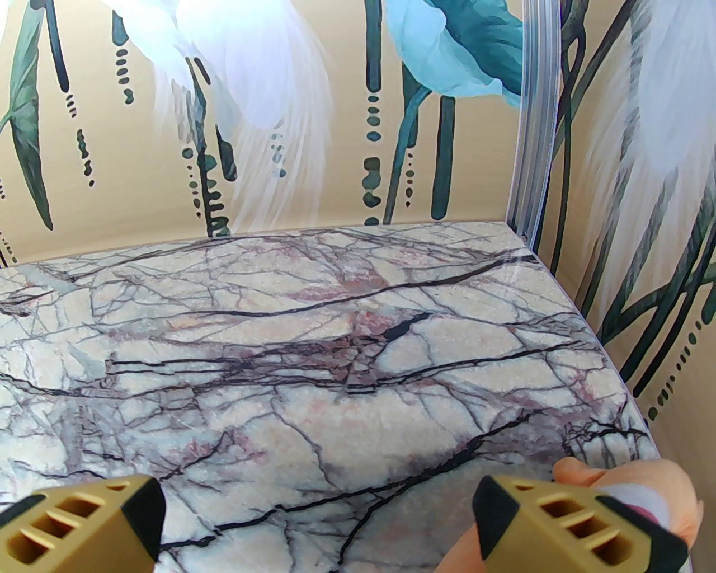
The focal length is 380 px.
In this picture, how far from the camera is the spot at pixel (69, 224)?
43.9cm.
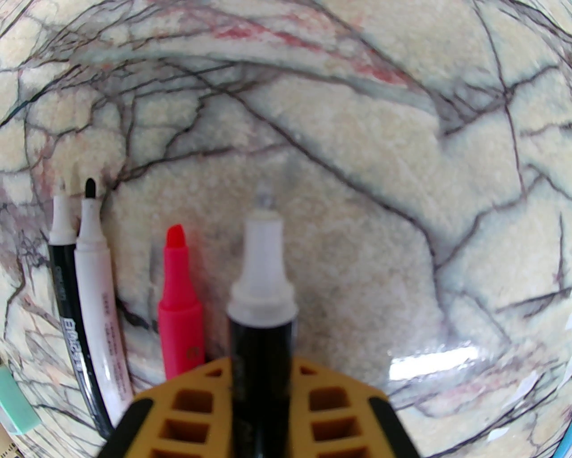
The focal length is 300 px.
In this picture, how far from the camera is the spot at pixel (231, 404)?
6.1cm.
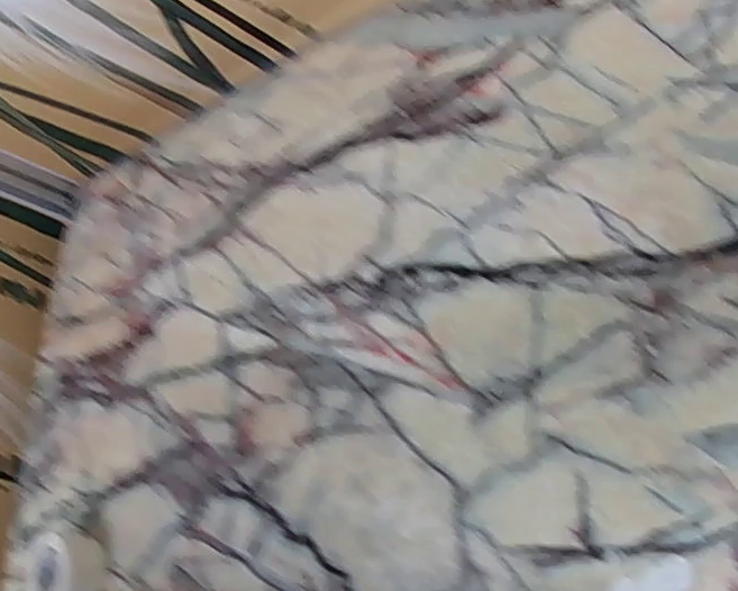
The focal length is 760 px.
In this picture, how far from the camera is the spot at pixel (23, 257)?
78.1cm.
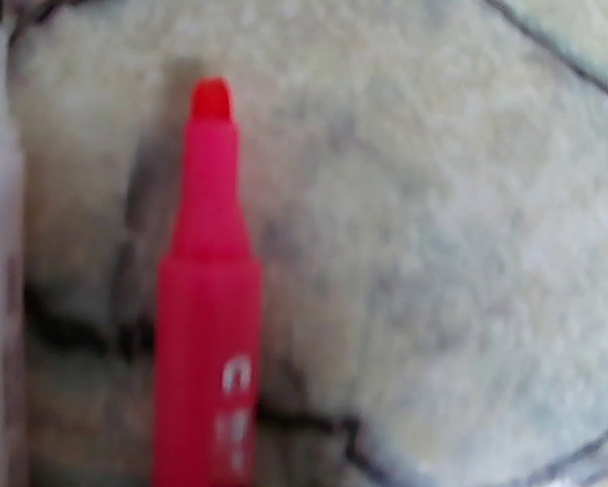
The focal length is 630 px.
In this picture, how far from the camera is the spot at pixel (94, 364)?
9.4cm.
